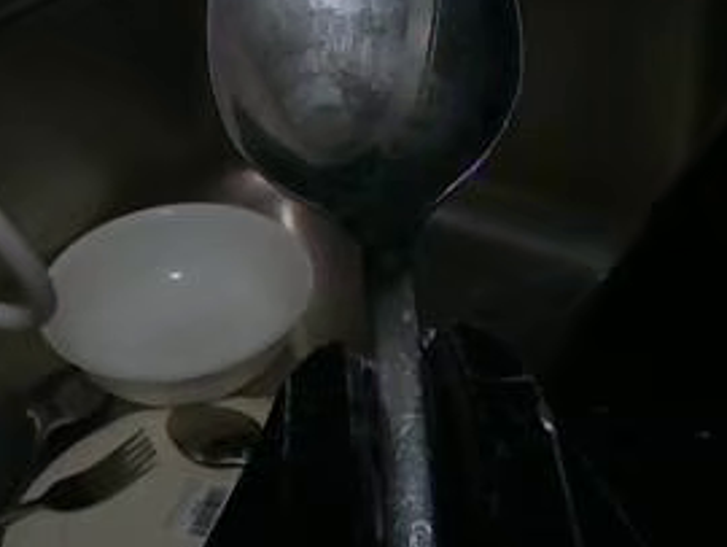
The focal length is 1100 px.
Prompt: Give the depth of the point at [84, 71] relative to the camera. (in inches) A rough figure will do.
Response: 23

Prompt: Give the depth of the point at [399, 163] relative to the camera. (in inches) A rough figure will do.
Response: 5

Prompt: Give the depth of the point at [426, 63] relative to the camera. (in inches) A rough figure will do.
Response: 5

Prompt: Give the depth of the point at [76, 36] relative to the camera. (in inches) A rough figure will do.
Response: 22

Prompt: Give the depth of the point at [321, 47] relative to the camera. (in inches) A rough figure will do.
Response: 5

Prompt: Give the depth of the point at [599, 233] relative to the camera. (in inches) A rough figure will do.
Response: 25

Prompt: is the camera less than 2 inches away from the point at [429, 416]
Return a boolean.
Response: False

